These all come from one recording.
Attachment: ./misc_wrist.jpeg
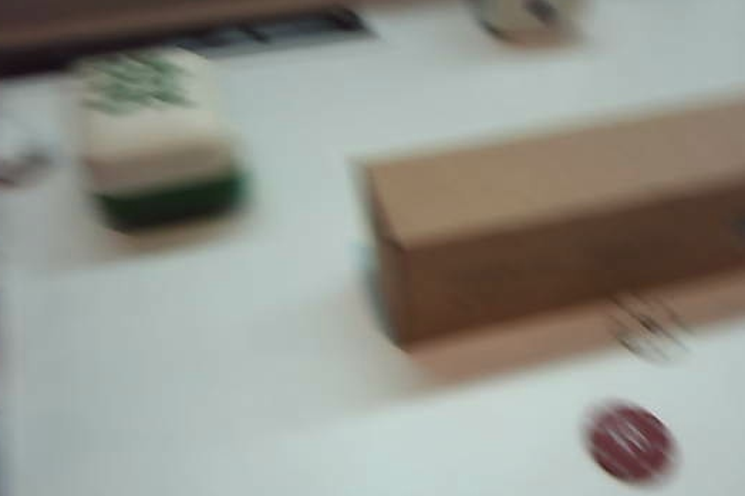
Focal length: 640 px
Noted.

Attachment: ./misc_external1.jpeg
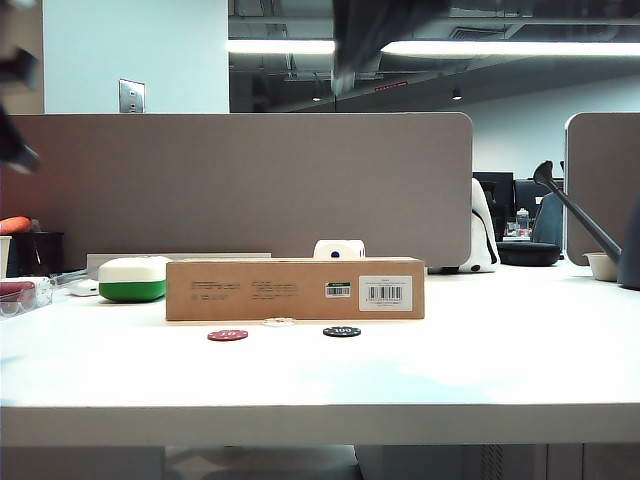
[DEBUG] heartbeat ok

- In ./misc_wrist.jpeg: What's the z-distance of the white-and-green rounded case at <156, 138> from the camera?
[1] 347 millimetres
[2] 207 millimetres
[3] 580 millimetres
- 1
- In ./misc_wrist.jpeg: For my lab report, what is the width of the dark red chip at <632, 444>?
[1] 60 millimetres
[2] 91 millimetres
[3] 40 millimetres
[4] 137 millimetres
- 3
